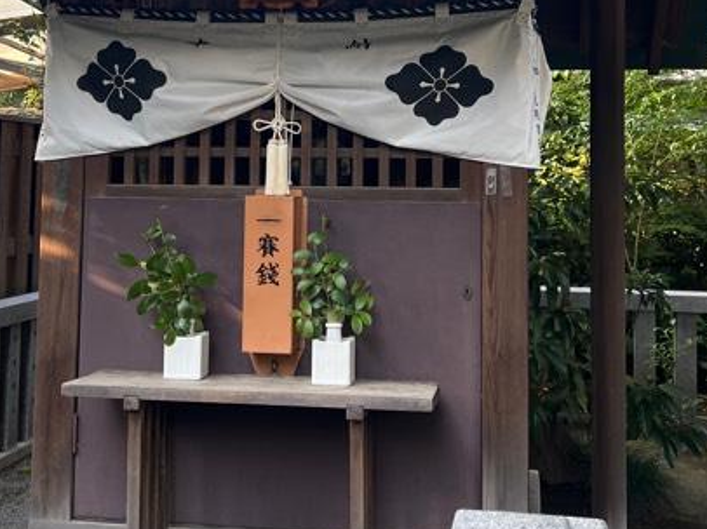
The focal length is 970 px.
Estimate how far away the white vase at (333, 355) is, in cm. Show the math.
Edges: (333, 322), (333, 387)
Physical size ≈ 29.2 cm
Apparent size = 387 - 322 = 65 px
Distance from the camera = focal length · physical size / apparent size = 970 · 29.2 / 65 = 435.8 cm
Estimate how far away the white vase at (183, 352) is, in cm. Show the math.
Edges: (192, 333), (191, 381)
Physical size ≈ 21.9 cm
Apparent size = √((192 - 191)² + (381 - 333)²) = 48 px
Distance from the camera = focal length · physical size / apparent size = 970 · 21.9 / 48 = 442.6 cm
